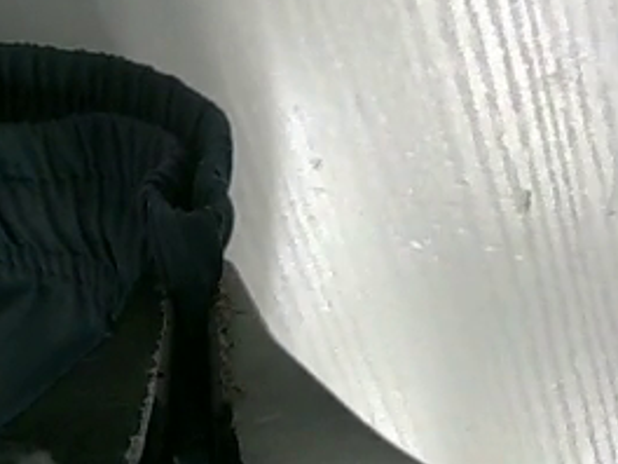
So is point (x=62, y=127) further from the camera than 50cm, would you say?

no

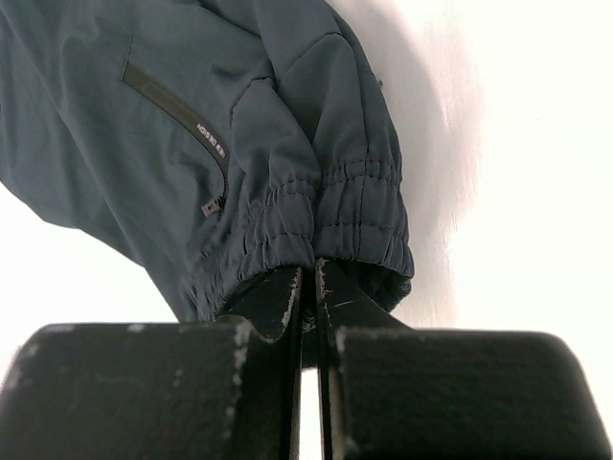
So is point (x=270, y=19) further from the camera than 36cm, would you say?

no

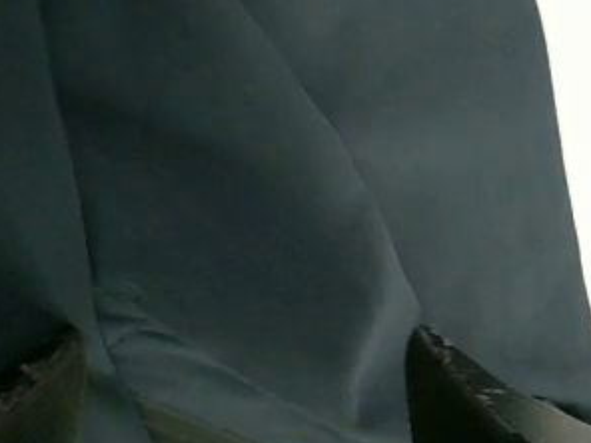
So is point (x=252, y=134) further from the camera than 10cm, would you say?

yes

